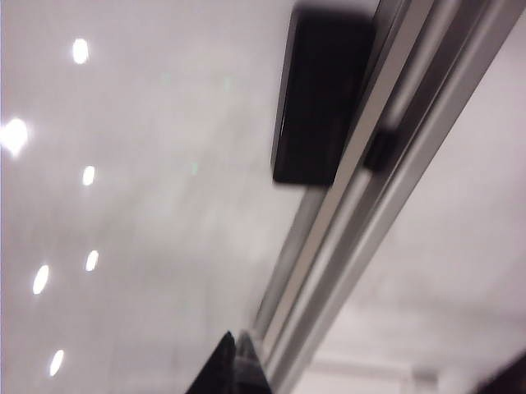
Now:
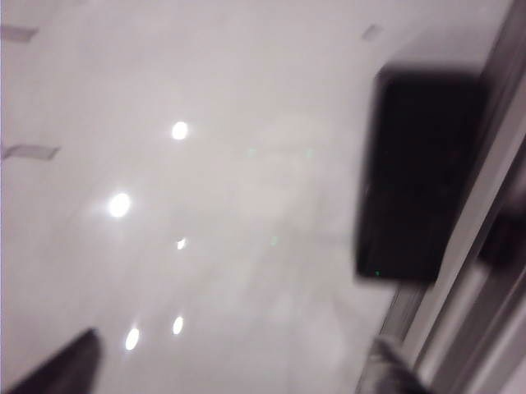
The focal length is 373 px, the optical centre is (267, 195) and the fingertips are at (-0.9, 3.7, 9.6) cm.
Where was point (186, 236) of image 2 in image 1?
[102, 164]
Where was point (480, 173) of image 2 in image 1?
[368, 101]
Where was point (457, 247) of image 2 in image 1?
[349, 159]
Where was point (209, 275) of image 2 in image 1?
[133, 199]
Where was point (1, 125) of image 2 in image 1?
out of view
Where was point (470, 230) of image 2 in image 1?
[359, 146]
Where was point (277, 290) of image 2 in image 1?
[201, 210]
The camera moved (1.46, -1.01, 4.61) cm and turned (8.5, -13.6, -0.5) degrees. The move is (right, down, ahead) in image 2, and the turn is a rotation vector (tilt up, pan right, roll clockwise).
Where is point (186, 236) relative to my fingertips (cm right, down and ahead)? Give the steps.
Match in image 1: (102, 164)
Lens distortion: small
Without the rotation = (102, 164) rotated by (-8.5, 13.6, 0.5) degrees = (200, 219)
Disparity in y = 219 - 236 = -17 px
Pixels from centre = 219 - 195 = 24 px
Depth = (focal length · move down - pixels from centre · move ahead) / disparity = (373 · (-1.01) - 24 · 4.61) / (-17) = (-376.73 - 110.64) / (-17) = -487.37 / (-17) = 28.7 cm
Right of the camera = (x - centre x) · depth / focal length = (186 - 267) · 28.7 / 373 = -6.2 cm
Down from the camera = (y - centre y) · depth / focal length = (236 - 195) · 28.7 / 373 = 3.2 cm
Offset = (right, down, depth) - fingertips = (-6.2, 3.2, 28.7) - (-0.9, 3.7, 9.6) = (-5.3, -0.5, 19.1) cm
Would closing now pinch that exact spot? no
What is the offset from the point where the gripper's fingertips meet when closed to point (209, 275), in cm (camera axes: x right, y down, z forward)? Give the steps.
Match in image 1: (133, 199)
Lens distortion: small
Without the rotation = (133, 199) rotated by (-8.5, 13.6, 0.5) degrees = (226, 253)
Disparity in y = 253 - 275 = -22 px
Pixels from centre = 253 - 195 = 58 px
Depth = (focal length · move down - pixels from centre · move ahead) / disparity = (373 · (-1.01) - 58 · 4.61) / (-22) = (-376.73 - 267.38) / (-22) = -644.11 / (-22) = 29.3 cm
Right of the camera = (x - centre x) · depth / focal length = (209 - 267) · 29.3 / 373 = -4.6 cm
Down from the camera = (y - centre y) · depth / focal length = (275 - 195) · 29.3 / 373 = 6.3 cm
Offset = (right, down, depth) - fingertips = (-4.6, 6.3, 29.3) - (-0.9, 3.7, 9.6) = (-3.7, 2.6, 19.7) cm
Would closing now pinch that exact spot? no
